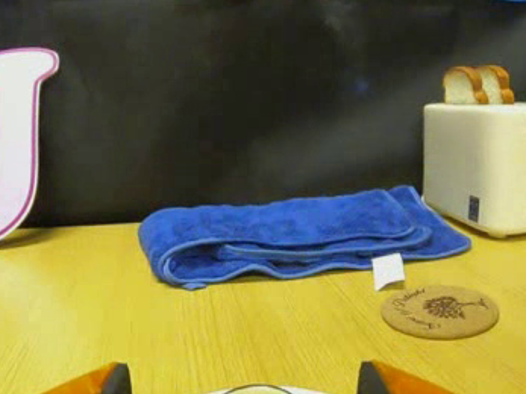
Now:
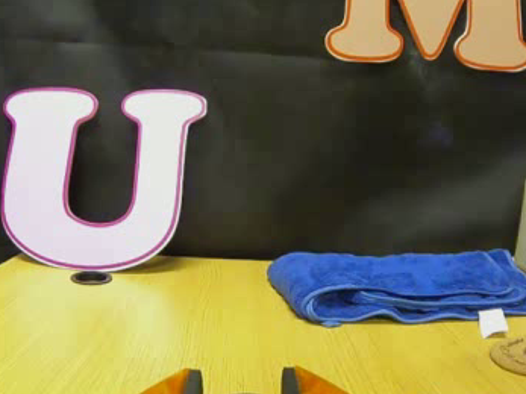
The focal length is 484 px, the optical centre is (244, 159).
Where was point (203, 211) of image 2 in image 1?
[69, 175]
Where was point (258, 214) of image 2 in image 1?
[127, 172]
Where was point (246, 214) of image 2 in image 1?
[114, 173]
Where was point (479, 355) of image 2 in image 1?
[369, 313]
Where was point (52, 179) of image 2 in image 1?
out of view
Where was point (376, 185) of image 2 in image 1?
[253, 128]
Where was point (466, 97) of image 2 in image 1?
[345, 23]
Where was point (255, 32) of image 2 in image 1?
out of view
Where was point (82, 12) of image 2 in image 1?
out of view
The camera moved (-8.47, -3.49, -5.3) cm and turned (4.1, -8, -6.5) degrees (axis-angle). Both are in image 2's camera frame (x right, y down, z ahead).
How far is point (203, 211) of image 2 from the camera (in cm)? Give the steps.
Match in image 1: (69, 175)
Lens distortion: too large to triangulate
Depth by eye ≈ 64.9 cm
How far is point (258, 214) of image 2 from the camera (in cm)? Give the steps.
Match in image 1: (127, 172)
Lens distortion: too large to triangulate
Depth by eye ≈ 65.2 cm
